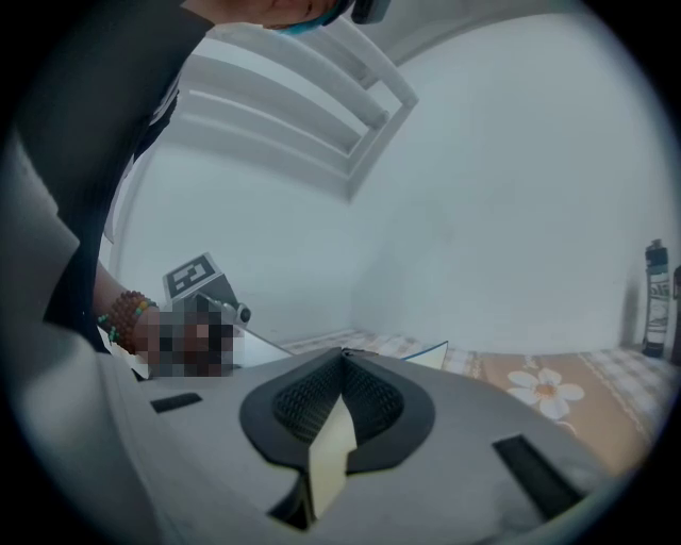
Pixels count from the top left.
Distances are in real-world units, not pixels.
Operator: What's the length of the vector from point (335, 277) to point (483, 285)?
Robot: Approximately 594 mm
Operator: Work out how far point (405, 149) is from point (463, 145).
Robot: Approximately 264 mm
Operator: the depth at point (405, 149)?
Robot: Approximately 612 mm
